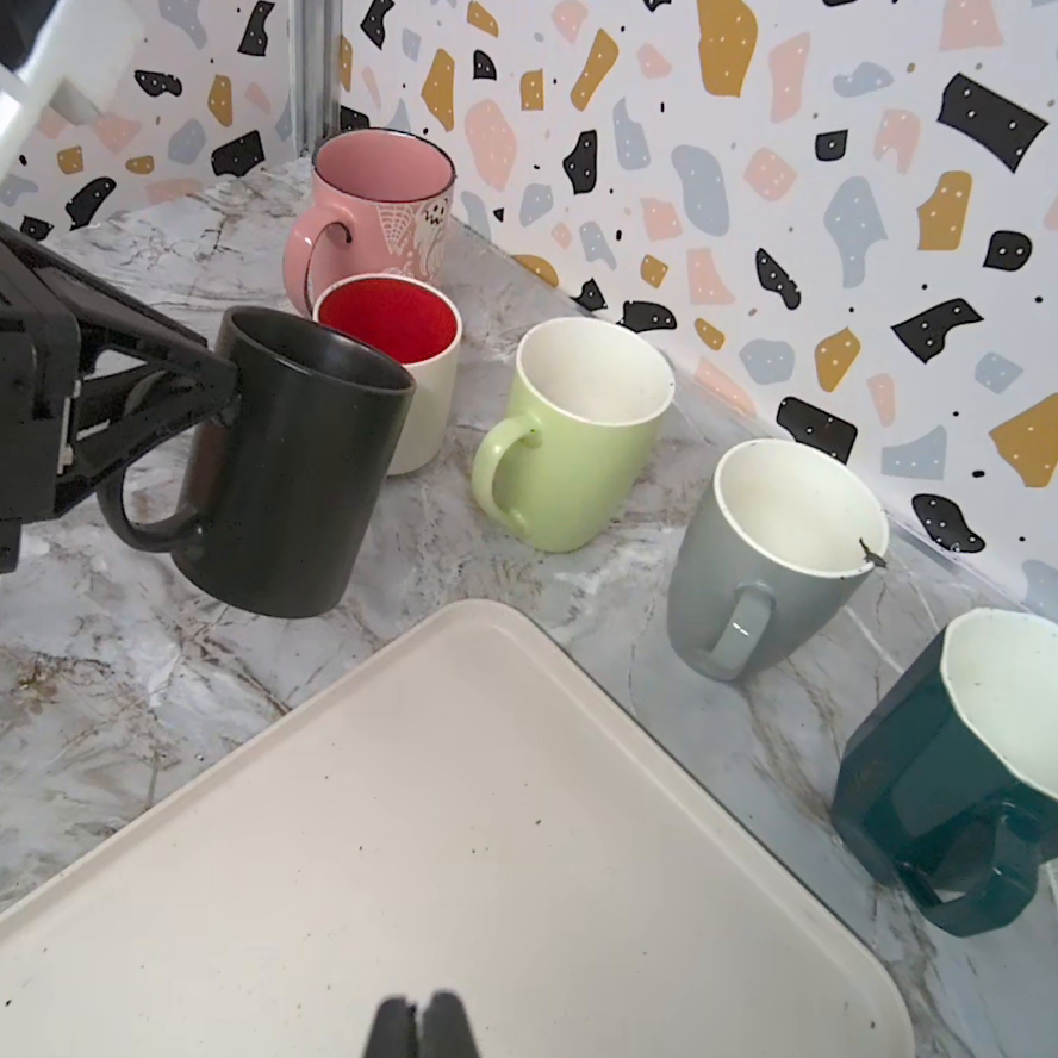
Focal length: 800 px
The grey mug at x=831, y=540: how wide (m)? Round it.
My estimate is 0.07m.

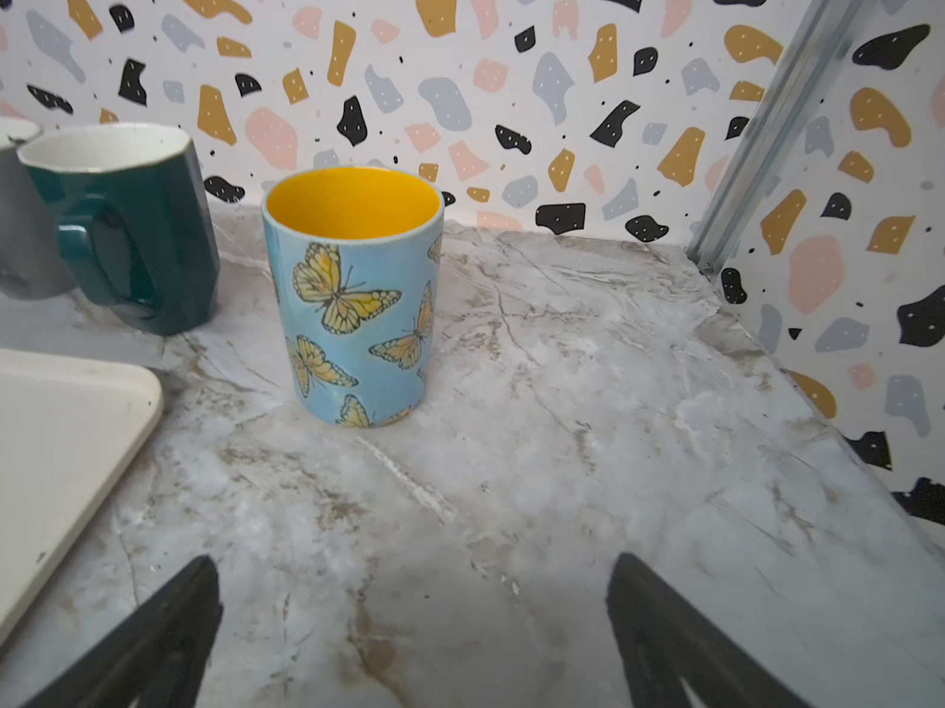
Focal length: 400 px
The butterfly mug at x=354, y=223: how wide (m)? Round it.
My estimate is 0.07m.

